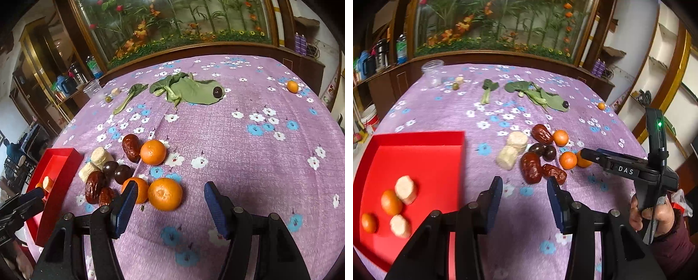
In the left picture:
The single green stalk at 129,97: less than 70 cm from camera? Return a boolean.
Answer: true
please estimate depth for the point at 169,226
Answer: 12.3 cm
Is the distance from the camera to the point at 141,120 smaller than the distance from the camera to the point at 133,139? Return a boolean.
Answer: false
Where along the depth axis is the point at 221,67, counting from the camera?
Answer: 35.0 cm
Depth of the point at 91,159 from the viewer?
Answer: 18.9 cm
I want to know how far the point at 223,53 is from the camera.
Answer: 85.4 cm
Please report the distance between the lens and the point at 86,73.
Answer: 120.5 cm
